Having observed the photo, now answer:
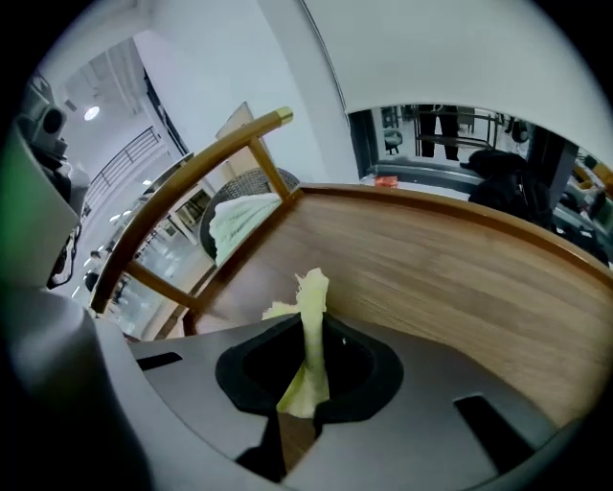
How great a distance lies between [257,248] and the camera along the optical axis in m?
0.198

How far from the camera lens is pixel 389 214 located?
5.66 inches

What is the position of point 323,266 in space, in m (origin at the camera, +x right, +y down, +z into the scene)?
(0.011, 0.021, 0.140)

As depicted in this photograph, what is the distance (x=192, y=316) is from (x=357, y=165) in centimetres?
85.3

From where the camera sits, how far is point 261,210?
579 mm

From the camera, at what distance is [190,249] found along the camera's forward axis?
135.6 cm

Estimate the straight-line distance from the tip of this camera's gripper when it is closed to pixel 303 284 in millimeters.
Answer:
26

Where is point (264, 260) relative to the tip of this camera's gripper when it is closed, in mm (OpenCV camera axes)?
(-53, -33, 71)

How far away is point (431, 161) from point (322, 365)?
3.375 ft

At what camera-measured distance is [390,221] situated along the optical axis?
0.454 feet

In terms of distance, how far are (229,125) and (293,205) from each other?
94.6cm

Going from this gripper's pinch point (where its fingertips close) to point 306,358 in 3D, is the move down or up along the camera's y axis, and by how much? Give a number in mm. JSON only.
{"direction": "down", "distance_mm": 33}

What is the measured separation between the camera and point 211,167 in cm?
14.3

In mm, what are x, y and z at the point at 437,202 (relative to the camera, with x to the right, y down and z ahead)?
(120, -40, 112)

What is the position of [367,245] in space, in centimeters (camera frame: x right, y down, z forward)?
(5.2, 0.2, 13.3)

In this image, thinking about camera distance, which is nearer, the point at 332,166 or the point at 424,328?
the point at 424,328

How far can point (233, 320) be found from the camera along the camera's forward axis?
0.138 meters

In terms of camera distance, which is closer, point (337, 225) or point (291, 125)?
point (337, 225)

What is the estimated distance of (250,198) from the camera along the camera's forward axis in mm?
684

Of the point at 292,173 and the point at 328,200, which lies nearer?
the point at 328,200

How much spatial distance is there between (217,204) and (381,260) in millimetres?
799

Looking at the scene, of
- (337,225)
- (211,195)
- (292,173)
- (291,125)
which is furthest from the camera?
(211,195)

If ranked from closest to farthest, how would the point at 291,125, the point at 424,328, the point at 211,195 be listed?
the point at 424,328 < the point at 291,125 < the point at 211,195

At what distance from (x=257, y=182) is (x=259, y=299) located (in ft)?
2.357

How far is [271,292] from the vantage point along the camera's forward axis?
0.144 meters

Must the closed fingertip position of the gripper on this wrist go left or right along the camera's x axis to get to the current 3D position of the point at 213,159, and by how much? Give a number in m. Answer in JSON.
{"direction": "left", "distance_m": 0.113}

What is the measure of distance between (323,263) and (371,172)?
30.40 inches
